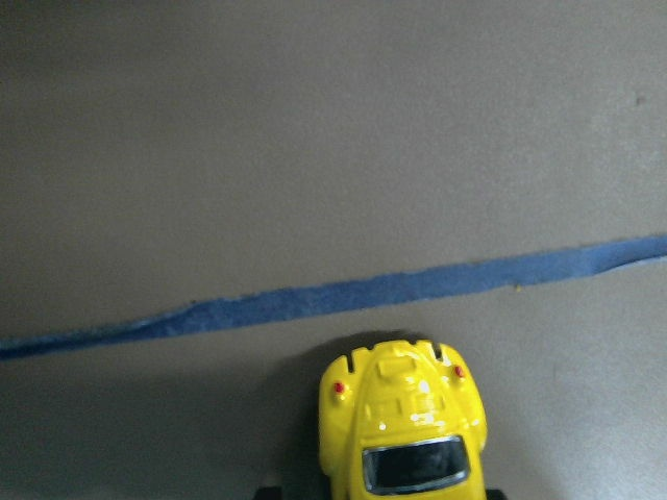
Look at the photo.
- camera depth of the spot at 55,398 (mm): 138
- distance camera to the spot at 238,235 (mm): 131
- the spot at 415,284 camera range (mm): 140
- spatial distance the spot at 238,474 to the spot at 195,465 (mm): 14
